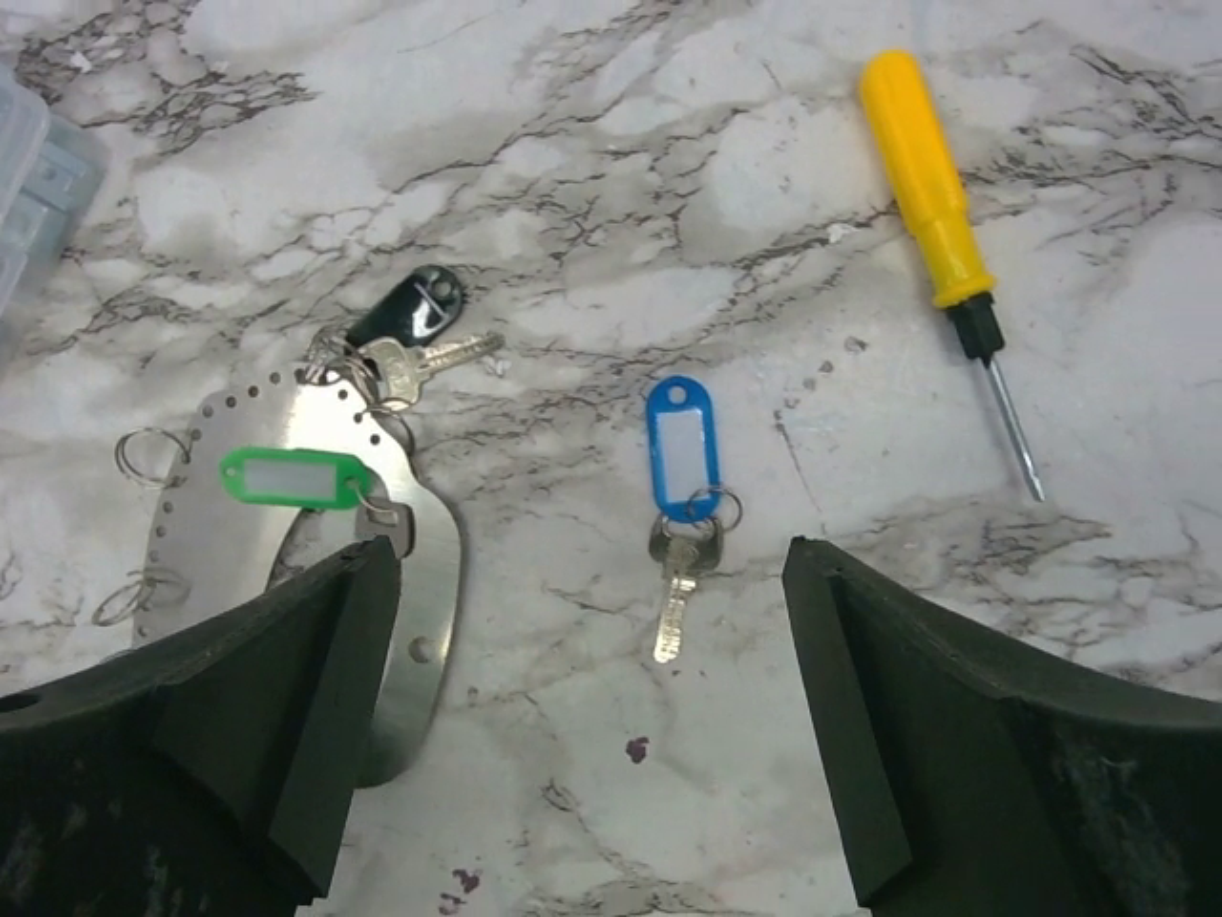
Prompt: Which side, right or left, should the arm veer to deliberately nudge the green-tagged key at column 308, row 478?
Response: left

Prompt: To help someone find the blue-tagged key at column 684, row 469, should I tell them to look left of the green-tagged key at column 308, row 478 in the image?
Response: no

